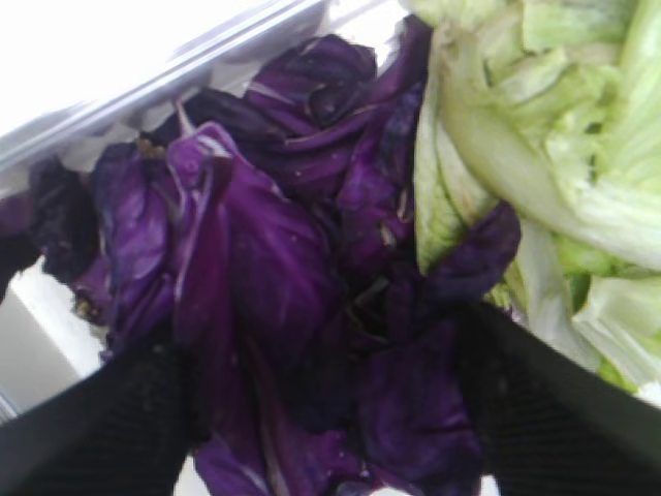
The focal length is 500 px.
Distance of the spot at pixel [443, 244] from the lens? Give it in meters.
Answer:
About 0.126 m
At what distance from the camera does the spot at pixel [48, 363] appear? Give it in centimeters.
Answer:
About 14.9 cm
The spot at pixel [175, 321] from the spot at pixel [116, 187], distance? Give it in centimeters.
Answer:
About 3.3 cm
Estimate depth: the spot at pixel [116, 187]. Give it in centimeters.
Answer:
About 11.2 cm
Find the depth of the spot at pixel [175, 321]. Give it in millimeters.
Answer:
About 107 mm
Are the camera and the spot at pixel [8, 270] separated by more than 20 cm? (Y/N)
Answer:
N
